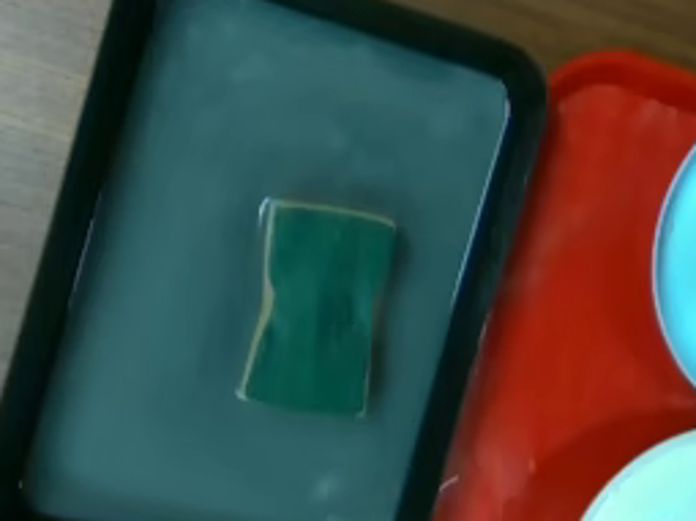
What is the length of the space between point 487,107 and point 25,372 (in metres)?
0.23

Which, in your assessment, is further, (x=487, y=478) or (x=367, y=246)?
(x=487, y=478)

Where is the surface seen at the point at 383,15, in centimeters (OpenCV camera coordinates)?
(1.7, -10.8, 39.4)

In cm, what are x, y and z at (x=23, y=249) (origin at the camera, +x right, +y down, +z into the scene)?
(-14.0, -0.5, 41.9)

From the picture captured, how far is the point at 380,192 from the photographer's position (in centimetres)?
42.2

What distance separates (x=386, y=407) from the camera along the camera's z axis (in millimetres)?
427

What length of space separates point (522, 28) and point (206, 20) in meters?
0.15

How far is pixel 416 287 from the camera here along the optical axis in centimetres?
42.5

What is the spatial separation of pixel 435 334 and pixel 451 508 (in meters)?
0.09

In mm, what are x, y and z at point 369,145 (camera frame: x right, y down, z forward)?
(12, -54, 421)

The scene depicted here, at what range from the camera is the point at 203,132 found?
0.42m

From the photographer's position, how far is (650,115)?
0.43 m

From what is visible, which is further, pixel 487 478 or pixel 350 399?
pixel 487 478

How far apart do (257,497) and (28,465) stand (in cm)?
10.0

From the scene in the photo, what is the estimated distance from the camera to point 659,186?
16.87 inches

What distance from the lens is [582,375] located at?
432 mm

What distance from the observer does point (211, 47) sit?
1.364 feet

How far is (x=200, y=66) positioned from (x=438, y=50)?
4.23 inches

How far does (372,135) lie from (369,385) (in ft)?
0.39

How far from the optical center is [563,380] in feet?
1.42
